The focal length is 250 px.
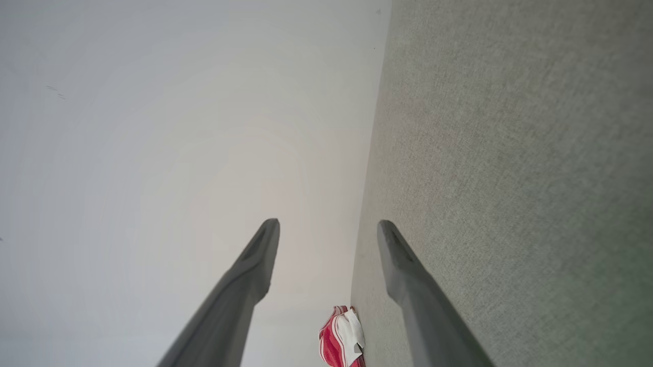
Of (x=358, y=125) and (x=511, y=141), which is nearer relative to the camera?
(x=511, y=141)

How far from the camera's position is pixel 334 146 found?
2.007 feet

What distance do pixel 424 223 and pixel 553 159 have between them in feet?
0.404

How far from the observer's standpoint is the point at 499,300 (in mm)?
141

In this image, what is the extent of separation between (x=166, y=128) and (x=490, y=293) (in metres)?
0.632

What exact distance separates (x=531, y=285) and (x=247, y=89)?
1.819 feet

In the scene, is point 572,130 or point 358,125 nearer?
point 572,130

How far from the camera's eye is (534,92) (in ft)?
0.371

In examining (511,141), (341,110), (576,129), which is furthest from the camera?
(341,110)

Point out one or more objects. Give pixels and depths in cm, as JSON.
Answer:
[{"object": "garment", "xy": [342, 338], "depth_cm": 52.5}]

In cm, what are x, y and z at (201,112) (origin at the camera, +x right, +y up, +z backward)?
(-26.7, 15.5, -54.8)

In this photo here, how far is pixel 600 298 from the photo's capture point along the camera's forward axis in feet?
0.299

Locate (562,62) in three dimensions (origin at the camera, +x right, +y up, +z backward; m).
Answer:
(0.099, 0.050, -0.099)

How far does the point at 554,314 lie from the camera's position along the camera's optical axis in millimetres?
110

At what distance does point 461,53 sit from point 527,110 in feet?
0.218

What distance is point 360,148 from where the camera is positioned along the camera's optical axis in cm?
61.9

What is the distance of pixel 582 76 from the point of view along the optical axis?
9.3 centimetres

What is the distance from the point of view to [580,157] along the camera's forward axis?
9.6 centimetres
